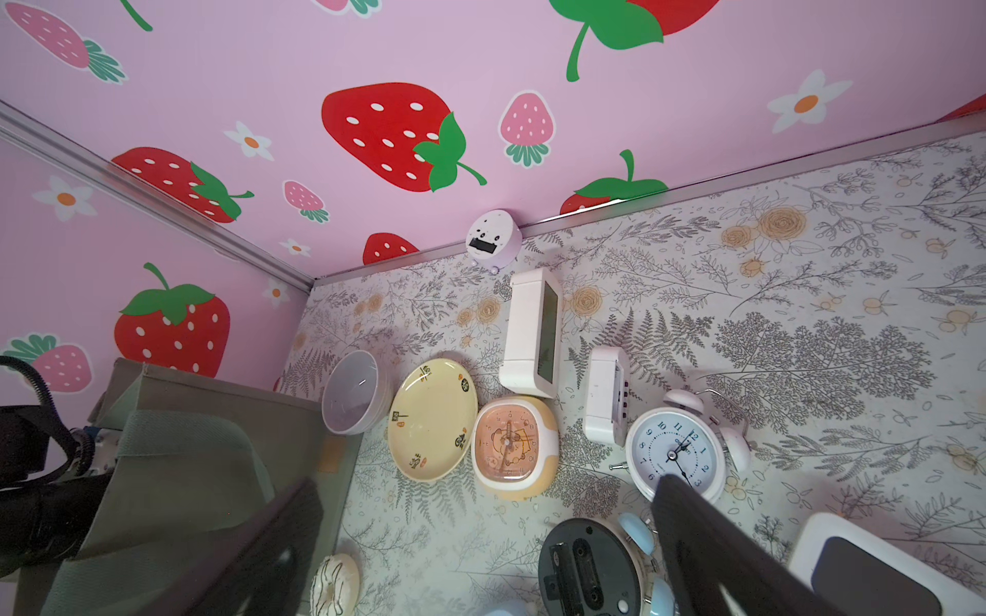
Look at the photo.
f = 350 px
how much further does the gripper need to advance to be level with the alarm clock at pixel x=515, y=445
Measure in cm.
21.8

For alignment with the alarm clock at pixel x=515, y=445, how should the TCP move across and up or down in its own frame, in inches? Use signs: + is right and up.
1.1, -8.6

